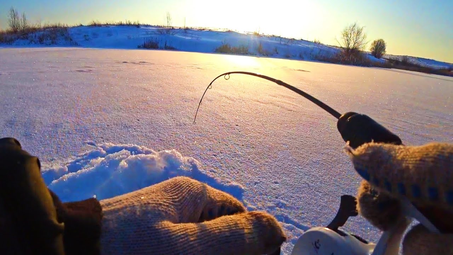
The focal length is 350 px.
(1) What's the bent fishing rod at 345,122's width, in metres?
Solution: Close to 0.024 m.
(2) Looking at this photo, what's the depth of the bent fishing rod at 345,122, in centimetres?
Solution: It's roughly 58.1 cm from the lens.
